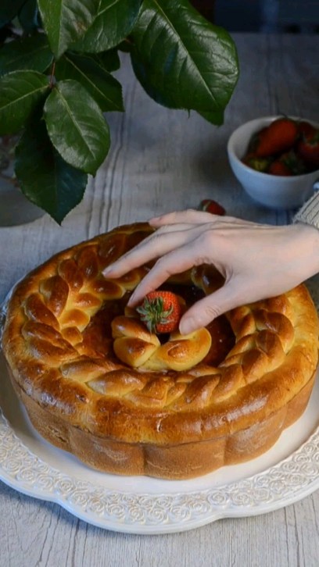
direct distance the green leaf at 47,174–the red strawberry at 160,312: 20.3 cm.
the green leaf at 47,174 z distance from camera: 118.7 cm.
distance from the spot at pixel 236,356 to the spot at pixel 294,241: 11.9 cm.
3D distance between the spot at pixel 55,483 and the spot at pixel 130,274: 22.0 cm.
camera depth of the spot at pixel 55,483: 103.2 cm.
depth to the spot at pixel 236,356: 105.0 cm.
